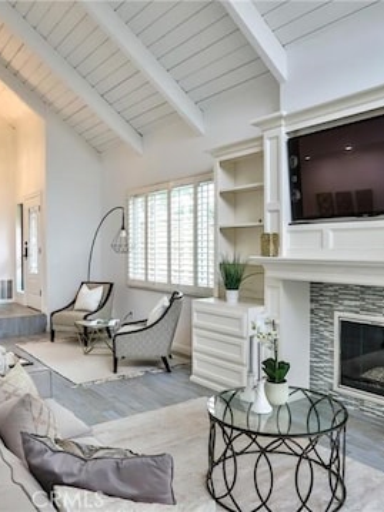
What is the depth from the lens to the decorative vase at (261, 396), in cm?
264.3
